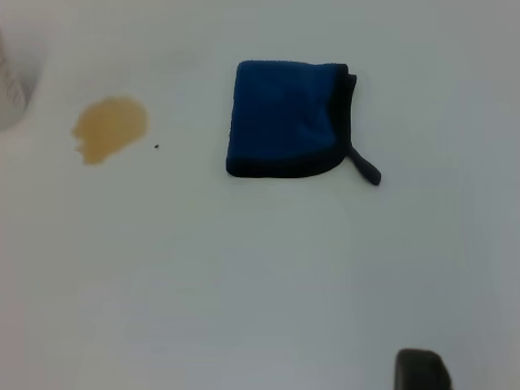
Looking at the stain, how wide is it?
Answer:
around 0.068m
camera to the rag distance pls
Answer:
around 0.596m
